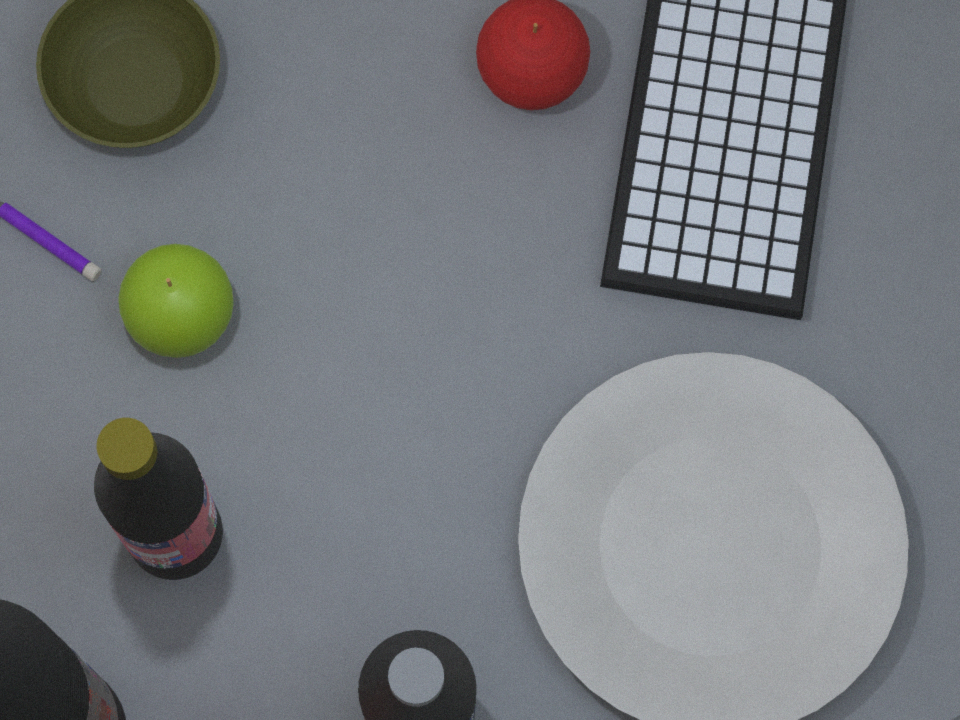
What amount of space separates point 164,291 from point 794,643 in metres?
0.442

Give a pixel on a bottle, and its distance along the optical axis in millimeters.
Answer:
(417,679), 1247 millimeters

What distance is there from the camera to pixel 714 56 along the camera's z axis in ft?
4.983

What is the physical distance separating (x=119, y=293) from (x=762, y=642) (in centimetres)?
45.3

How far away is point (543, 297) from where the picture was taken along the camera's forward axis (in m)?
1.490

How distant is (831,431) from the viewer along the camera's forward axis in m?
1.452

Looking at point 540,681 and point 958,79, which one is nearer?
point 540,681

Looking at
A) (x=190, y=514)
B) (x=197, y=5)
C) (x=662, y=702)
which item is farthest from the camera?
(x=197, y=5)

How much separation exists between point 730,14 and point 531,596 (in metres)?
0.410

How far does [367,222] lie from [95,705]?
1.252 feet

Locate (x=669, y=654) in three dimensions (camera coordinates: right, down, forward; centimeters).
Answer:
(11.6, 18.0, 142.4)

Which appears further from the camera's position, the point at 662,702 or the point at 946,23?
the point at 946,23

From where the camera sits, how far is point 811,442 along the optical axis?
1.455 m

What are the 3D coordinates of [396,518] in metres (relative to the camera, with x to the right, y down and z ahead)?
(-0.052, 0.099, 1.450)

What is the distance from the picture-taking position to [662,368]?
1458 millimetres

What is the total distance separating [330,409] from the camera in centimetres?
146.8

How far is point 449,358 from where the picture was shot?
1.479 m

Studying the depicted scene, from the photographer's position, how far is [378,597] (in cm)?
143.6
